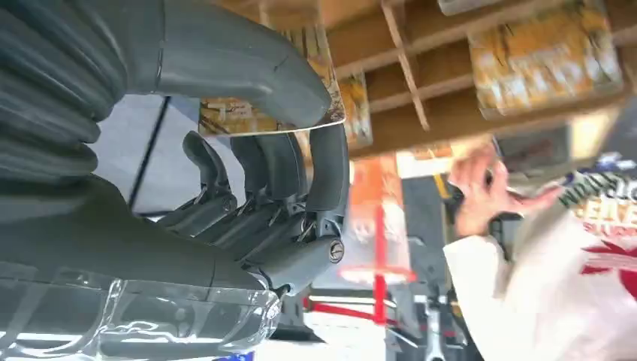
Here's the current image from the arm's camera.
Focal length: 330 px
Query: Need depth of the surface at 430,56 from the camera.
Result: 17.2 centimeters
Query: How long would a straight line from the surface at 419,20 to the surface at 381,93 be?
Result: 3.9 centimeters
Query: Judging from the image, how far is the surface at 456,153 from the surface at 451,158?
Result: 1.6 centimeters
